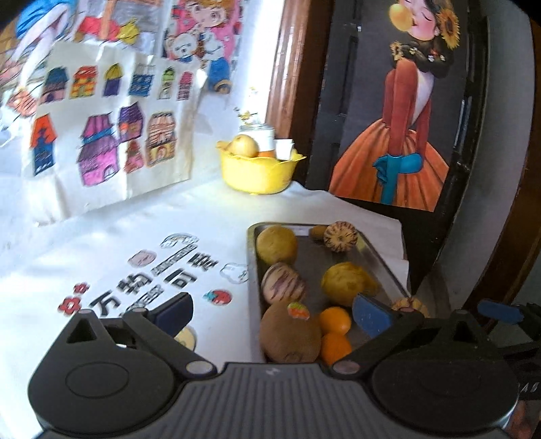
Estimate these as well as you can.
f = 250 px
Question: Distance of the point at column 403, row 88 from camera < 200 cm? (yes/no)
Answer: yes

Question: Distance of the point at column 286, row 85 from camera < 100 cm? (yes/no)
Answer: yes

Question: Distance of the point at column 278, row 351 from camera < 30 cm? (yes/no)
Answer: yes

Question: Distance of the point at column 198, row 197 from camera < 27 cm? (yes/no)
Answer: no

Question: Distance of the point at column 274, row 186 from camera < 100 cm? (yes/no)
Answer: yes

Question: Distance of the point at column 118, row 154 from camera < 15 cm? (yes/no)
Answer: no

